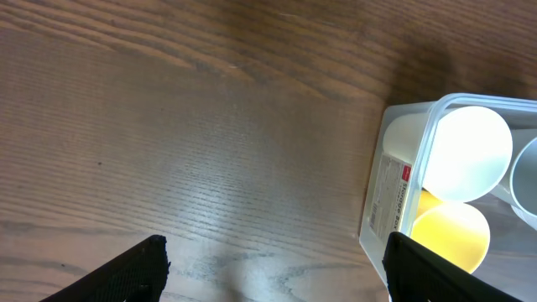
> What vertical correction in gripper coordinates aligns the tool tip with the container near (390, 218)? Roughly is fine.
0.08 metres down
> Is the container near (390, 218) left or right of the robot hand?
Right
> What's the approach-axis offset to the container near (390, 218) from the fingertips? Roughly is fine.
0.12 metres
